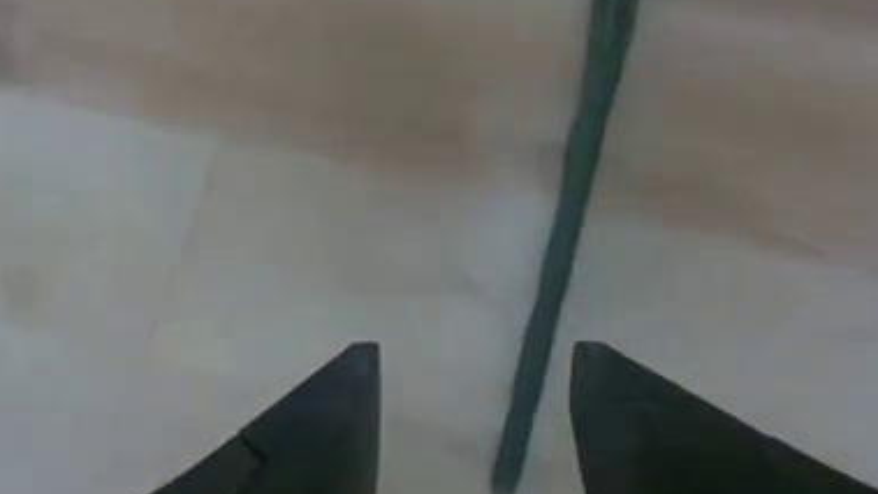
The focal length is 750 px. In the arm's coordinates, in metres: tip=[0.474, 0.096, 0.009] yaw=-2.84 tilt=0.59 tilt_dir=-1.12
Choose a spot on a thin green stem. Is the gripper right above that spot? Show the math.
Thin green stem: at (575, 216)
Where the gripper would land: (479, 373)
Offset right in the image ≈ 0.017 m
Offset up in the image ≈ 0.027 m
Image right, in the arm's axes = (cos(yaw), sin(yaw)) = (cos(-2.84), sin(-2.84)) = (-0.955, -0.297)
Image up, in the arm's axes = (-sin(yaw), cos(yaw)) = (0.297, -0.955)
Move = offset right × image right + offset up × image up = 0.017 × (-0.955, -0.297) + 0.027 × (0.297, -0.955) = (-0.008, -0.031) m
New position = tip + move = (0.474, 0.096) + (-0.008, -0.031) = (0.466, 0.065) m
Distance to move = √((-0.008)² + (-0.031)²) = 0.032 m
Lined up (within 0.02 m)? 0.032 ≥ 0.02, so no
